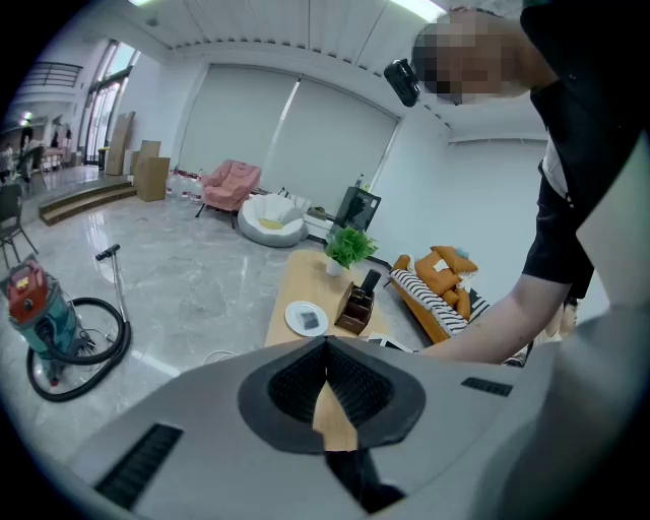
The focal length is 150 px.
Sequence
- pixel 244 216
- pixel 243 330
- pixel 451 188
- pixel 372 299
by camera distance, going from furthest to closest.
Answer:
pixel 451 188
pixel 244 216
pixel 243 330
pixel 372 299

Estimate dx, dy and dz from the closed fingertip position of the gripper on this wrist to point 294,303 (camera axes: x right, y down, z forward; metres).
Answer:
(-0.113, 0.099, 0.432)

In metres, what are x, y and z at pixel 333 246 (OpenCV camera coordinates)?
(0.053, -0.075, 0.760)

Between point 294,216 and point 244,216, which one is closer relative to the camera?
point 244,216

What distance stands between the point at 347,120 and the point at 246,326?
9.753ft

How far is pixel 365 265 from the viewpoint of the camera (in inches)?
100.78

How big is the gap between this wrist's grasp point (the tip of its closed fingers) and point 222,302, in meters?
1.084

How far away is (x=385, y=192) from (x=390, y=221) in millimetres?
518

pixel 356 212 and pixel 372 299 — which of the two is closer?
pixel 372 299

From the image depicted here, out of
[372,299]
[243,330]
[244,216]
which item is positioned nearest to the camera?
[372,299]

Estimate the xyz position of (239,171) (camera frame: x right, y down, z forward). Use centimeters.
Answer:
(-129.8, -139.8, 200.6)

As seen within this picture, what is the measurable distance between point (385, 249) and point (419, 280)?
1.198 m

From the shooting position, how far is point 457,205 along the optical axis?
1.773 metres

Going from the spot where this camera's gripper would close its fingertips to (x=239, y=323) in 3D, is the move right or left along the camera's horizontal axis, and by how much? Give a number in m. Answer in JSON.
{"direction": "left", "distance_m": 0.524}

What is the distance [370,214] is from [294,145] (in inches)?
63.50

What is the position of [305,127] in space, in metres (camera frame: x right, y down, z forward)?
(-0.277, -2.083, 1.932)

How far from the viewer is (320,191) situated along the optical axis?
2.410m

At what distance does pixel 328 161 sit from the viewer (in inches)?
86.87

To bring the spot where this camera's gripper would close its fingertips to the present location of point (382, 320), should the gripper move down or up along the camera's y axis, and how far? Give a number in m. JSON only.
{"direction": "down", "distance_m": 0.222}

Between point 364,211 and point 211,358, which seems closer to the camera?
point 211,358

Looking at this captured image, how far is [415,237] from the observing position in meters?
2.502

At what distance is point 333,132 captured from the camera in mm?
1997

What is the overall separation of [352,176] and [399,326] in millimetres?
2289

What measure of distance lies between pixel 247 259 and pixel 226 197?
3.094 feet

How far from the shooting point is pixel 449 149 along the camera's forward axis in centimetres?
192.1

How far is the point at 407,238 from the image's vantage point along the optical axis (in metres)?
2.651

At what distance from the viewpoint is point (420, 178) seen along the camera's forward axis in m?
2.196
